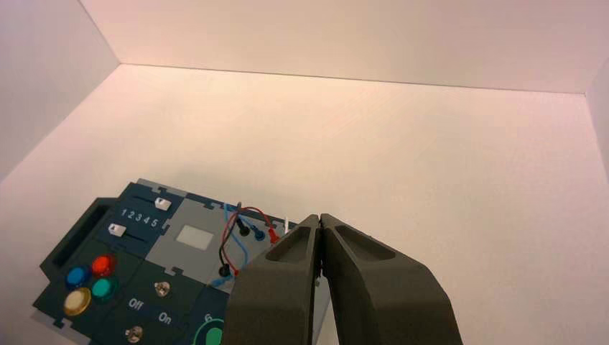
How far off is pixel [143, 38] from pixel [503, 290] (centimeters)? ~91.7 cm
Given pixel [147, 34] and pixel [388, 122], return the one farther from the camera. pixel [147, 34]
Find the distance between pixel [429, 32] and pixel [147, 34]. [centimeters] ~66.5 cm
